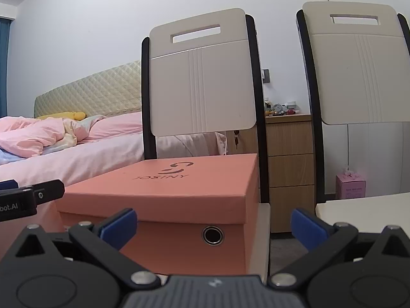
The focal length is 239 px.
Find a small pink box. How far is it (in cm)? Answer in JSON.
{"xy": [350, 185], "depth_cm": 104.8}
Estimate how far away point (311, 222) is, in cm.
10.0
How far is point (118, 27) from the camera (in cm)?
157.1
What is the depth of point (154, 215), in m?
0.262
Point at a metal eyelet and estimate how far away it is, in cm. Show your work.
Location: (212, 235)
Endpoints: (201, 235), (224, 235)
Span in the image = 224 - 201 = 23 px
Real span ≈ 2.6 cm
Distance from the camera = focal length * real span / span in the image = 239 * 2.6 / 23 = 27.0 cm
